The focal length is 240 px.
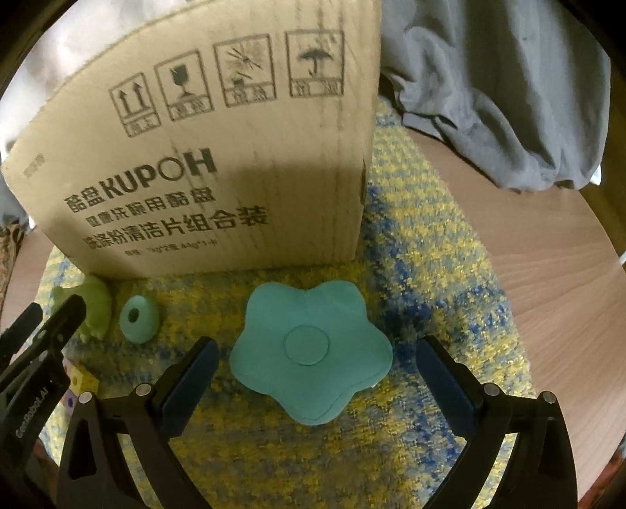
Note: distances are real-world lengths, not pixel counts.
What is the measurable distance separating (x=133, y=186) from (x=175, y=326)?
0.096m

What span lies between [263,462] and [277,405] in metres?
0.036

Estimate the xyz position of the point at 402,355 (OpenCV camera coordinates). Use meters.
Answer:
(0.049, 0.049, 0.126)

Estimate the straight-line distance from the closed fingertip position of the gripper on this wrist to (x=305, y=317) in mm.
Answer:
18

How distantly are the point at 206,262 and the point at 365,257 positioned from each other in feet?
0.344

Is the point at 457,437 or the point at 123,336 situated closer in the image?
the point at 457,437

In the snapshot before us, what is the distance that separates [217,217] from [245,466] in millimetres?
133

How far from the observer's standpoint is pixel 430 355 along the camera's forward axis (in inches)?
3.61

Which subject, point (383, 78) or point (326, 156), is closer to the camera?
point (326, 156)

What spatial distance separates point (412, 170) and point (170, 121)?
0.218m

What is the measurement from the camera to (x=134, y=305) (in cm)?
13.1

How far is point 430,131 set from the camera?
0.263 m

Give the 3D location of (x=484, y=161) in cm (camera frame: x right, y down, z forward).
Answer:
(20.0, -12.8, 21.5)

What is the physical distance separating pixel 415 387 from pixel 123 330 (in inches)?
7.51

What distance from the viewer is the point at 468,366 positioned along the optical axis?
0.118 metres

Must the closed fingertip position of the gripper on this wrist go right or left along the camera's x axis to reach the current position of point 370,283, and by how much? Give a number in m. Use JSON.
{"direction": "right", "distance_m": 0.033}

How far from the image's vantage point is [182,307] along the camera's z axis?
0.479ft

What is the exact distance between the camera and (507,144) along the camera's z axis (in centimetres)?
19.3

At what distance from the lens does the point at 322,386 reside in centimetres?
9.9

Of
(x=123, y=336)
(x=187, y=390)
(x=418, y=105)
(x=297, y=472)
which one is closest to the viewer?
(x=187, y=390)

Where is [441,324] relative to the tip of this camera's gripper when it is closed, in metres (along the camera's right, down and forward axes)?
(0.076, -0.002, 0.005)

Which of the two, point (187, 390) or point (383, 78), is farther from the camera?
point (383, 78)

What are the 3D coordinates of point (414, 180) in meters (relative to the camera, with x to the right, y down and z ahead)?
(0.093, -0.084, 0.206)

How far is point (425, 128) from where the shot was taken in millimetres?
265

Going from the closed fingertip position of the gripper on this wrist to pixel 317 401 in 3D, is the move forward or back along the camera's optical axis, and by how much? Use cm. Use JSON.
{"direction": "back", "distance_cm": 3.0}

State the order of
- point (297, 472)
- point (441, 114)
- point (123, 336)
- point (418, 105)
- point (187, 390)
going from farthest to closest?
point (418, 105)
point (441, 114)
point (123, 336)
point (297, 472)
point (187, 390)

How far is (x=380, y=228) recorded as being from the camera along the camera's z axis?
0.574 ft
